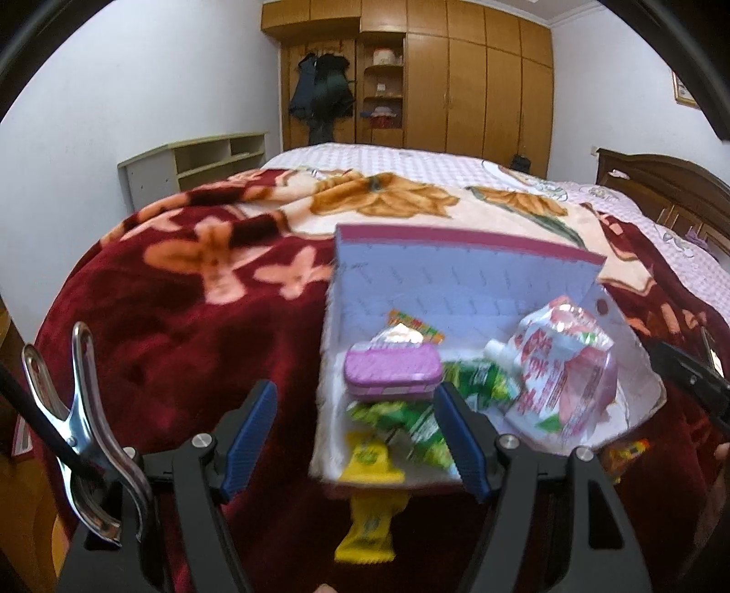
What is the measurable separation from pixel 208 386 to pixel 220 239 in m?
0.20

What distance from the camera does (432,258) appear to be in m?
0.22

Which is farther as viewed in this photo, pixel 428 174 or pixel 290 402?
pixel 428 174

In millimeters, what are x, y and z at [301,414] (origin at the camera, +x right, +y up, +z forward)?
(-34, -68, 174)

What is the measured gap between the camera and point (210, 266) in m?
0.29

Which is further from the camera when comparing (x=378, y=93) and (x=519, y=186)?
(x=378, y=93)

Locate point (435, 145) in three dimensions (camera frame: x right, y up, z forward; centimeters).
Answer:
(80.9, 162.9, 230.3)

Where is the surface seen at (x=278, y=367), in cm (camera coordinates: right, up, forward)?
(-5.6, -4.2, 20.2)

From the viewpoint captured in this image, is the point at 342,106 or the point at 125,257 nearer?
the point at 125,257

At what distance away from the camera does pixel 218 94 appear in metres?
1.49

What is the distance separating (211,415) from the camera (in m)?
0.16

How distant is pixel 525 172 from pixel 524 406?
298.0cm

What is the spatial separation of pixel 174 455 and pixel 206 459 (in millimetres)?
11

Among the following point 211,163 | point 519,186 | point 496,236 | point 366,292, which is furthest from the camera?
point 211,163

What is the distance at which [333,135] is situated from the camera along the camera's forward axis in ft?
9.14

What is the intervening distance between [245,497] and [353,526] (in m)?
0.06

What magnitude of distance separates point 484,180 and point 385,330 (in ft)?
2.47

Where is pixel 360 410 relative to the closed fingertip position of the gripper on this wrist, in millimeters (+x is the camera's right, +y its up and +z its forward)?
(4, -19, 15)

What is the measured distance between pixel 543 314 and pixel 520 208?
0.53m

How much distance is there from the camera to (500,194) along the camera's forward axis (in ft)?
2.05

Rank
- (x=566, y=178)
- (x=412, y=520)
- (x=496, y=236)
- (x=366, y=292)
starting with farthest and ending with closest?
(x=566, y=178) > (x=366, y=292) > (x=496, y=236) > (x=412, y=520)

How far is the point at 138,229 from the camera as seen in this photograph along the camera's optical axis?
257mm

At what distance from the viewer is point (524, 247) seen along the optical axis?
20.3 cm

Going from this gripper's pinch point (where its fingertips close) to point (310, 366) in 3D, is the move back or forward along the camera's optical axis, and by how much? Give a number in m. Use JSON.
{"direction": "forward", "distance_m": 0.072}

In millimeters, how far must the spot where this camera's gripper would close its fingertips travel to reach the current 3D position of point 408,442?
48

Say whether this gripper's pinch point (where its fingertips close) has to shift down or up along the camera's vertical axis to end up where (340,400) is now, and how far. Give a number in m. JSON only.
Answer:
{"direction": "down", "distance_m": 0.028}

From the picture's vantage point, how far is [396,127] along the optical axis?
245.1 cm
